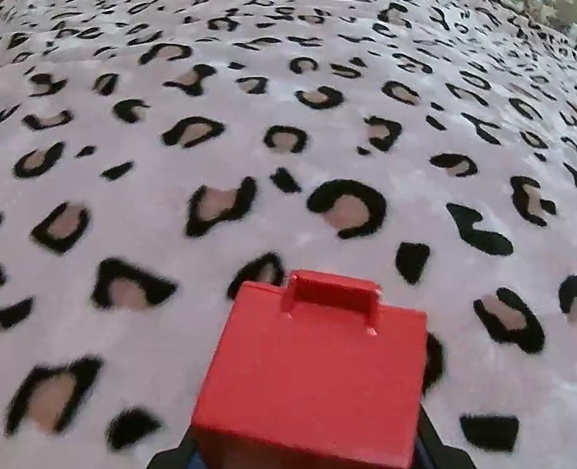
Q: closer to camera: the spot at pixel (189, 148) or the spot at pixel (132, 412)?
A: The spot at pixel (132, 412) sits closer.
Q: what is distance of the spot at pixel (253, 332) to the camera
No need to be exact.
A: 4 inches from the camera.
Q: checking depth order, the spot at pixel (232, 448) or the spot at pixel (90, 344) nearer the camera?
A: The spot at pixel (232, 448) is closer.
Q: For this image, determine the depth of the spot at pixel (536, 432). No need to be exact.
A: Roughly 4 inches from the viewpoint.
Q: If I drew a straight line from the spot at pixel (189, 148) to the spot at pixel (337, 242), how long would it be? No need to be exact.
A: It comes to 4 inches.
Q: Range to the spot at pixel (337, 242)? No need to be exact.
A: 6 inches.
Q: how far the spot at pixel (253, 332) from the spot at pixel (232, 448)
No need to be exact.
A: Approximately 1 inch.
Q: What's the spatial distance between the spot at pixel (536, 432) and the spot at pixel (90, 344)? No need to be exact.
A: Around 6 inches, point to point.
